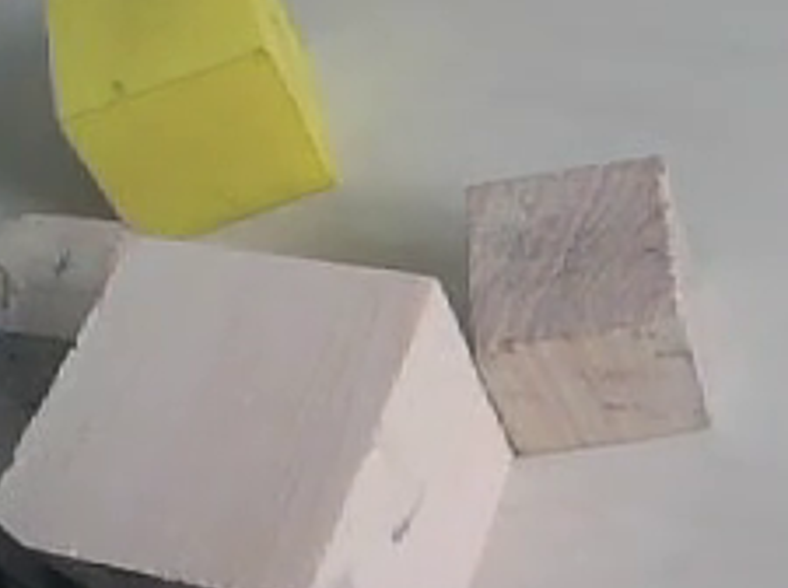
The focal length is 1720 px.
Estimate the smallest cube located at (586, 362)'s real width, not how big it looks in the image. (Unit: centimetres) No need to be exact. Leave out the unit.
5

How far off is the yellow cube located at (173, 47) from the wood cube located at (267, 456)? (Unit: centimetres) No need to be exact. Leave out the unit.
15

Tell me the distance between the camera and the smallest cube located at (586, 362). (Unit: centimetres) No need to be exact. Leave out the unit.
41

The wood cube located at (267, 456) and the yellow cube located at (173, 47): which one is nearer to the camera?
wood cube

